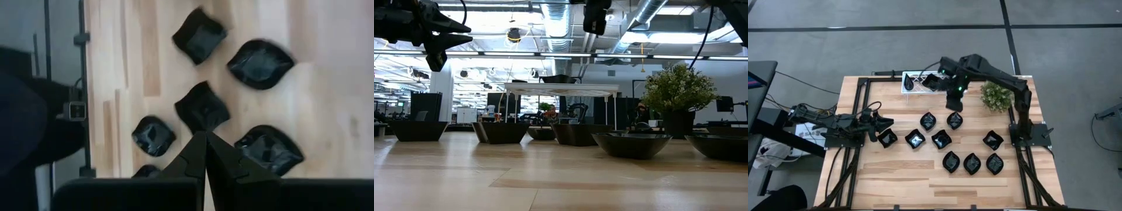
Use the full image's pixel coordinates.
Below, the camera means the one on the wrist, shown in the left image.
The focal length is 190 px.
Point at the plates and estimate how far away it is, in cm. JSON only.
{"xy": [202, 108], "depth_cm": 35.9}
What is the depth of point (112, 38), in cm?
48.9
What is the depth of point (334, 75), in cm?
31.1
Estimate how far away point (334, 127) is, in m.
0.310
